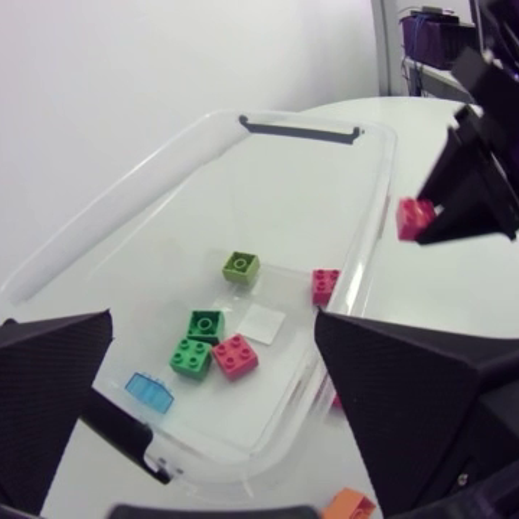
Grasp planning: width of the green brick seen at <189, 361> (millimetres)?
=> Around 35 mm, I'd say.
